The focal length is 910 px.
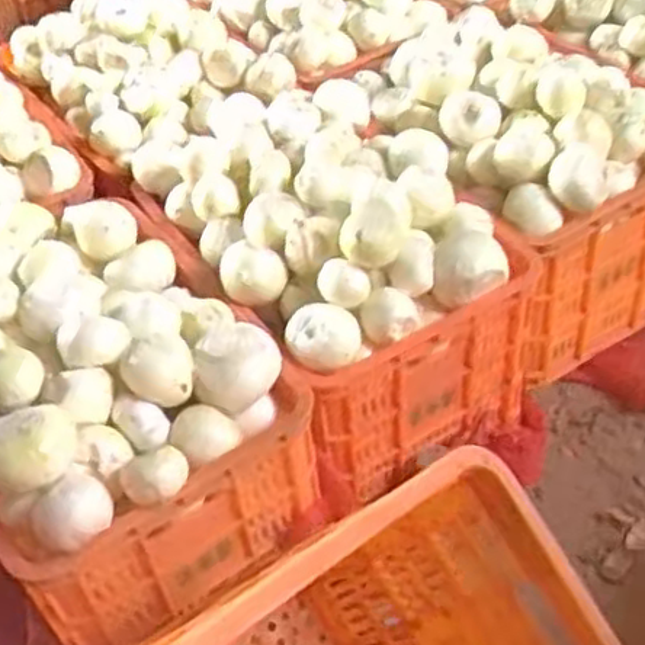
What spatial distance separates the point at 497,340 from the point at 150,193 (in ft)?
1.79

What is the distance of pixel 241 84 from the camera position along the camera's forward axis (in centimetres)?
146.1

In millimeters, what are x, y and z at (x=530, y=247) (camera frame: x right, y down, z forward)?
(270, -97, 1172)

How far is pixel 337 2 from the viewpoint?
1561mm

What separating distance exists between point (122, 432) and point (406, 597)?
34.3cm

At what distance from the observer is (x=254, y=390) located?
0.97 m

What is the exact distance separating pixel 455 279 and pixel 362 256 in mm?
121

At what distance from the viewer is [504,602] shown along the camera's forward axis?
762 millimetres

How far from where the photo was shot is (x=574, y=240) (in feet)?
4.05

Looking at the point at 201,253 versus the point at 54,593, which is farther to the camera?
the point at 201,253

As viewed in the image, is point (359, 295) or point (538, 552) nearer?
point (538, 552)

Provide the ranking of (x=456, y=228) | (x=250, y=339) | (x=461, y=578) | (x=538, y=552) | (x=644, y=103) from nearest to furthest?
(x=538, y=552) → (x=461, y=578) → (x=250, y=339) → (x=456, y=228) → (x=644, y=103)

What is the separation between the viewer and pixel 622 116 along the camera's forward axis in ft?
4.32

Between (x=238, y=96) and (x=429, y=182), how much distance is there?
37.9 centimetres

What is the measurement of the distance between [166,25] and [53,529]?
1.00 m

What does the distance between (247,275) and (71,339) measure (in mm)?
245

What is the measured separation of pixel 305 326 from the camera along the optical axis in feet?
3.46

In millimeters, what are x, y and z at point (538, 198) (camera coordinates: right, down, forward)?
(293, -169, 1231)

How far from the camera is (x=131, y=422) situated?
966 millimetres

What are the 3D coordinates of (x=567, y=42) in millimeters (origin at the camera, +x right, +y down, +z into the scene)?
(405, -462, 1501)

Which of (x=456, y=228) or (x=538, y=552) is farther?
(x=456, y=228)

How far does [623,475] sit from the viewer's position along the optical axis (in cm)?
126.6

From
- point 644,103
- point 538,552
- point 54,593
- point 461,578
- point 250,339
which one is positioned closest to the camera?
point 538,552
